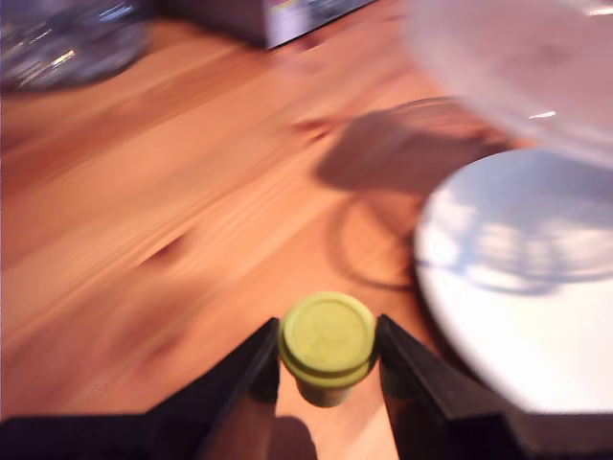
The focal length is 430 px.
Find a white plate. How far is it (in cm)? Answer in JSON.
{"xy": [521, 287], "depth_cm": 22.6}
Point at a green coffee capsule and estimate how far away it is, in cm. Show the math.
Location: (327, 342)
Edges: (290, 308), (362, 379)
Apparent size = √((362 - 290)² + (379 - 308)²) = 101 px
Physical size ≈ 2.8 cm
Depth = focal length × physical size / apparent size = 430 × 2.8 / 101 = 11.9 cm
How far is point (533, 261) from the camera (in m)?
0.239
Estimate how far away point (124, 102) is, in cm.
33.4
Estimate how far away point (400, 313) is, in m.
0.222
